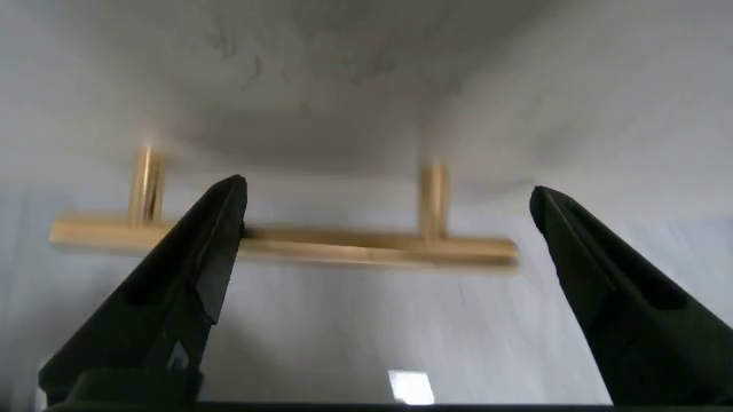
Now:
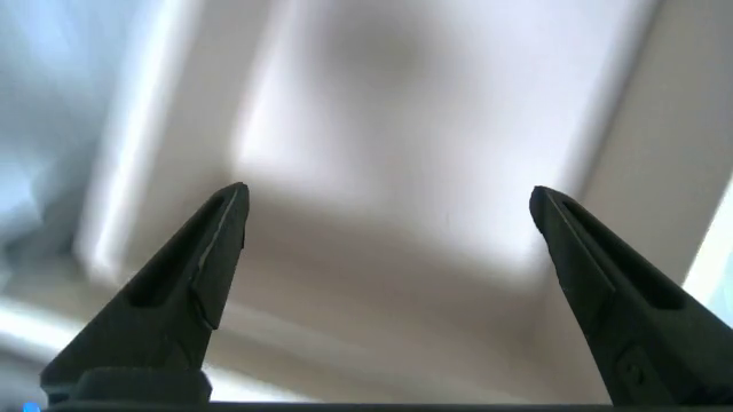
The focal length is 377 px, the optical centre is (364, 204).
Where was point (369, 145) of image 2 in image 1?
out of view
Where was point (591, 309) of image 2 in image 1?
on the gripper
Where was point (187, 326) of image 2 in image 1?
on the gripper
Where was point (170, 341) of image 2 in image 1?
on the gripper
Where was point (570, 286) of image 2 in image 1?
on the gripper
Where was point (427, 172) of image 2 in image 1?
out of view
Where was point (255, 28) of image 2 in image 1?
out of view
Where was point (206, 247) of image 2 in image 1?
on the gripper
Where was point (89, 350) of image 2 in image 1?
on the gripper
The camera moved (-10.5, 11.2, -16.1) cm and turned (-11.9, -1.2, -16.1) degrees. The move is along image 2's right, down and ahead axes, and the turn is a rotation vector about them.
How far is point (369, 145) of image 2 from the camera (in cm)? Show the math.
Same point in image 1: out of view, so can't triangulate
Depth by eye ≈ 35.5 cm
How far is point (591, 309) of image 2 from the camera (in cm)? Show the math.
Same point in image 1: it moves with the camera, so can't triangulate
Depth by eye ≈ 9.8 cm
